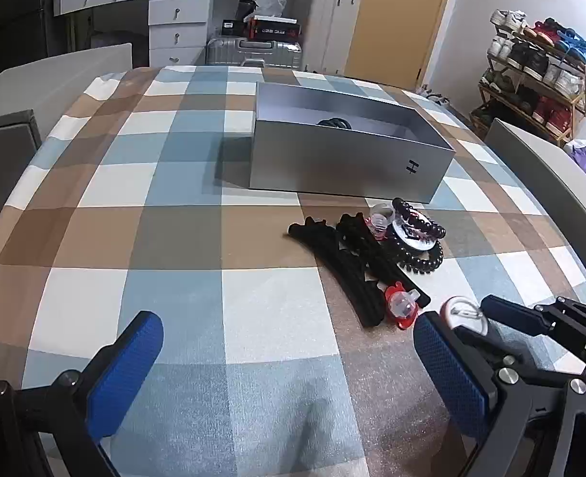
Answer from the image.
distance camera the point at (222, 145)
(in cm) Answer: ~28.7 centimeters
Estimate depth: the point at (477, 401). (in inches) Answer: ~2.3 inches
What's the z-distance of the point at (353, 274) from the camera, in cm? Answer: ~18.8 centimeters
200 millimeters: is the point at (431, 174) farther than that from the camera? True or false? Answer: True
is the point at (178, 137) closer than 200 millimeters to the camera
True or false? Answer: False
